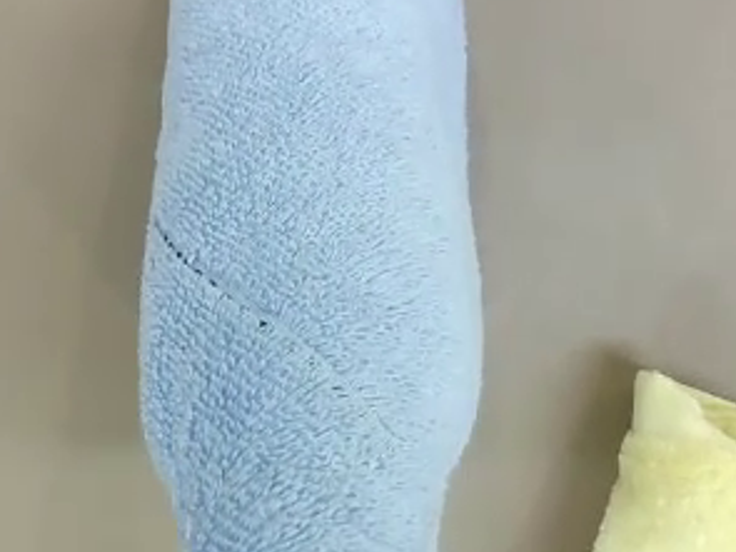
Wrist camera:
| the towel at 313,348 or the surface at 664,440 farther away | surface at 664,440 |
| farther one between the surface at 512,320 and the surface at 250,343 | surface at 512,320 |
| the surface at 218,233 depth (from camera) (centimeters) | 14.1 |
| further back: the surface at 203,36 or the surface at 570,173 | surface at 570,173 |
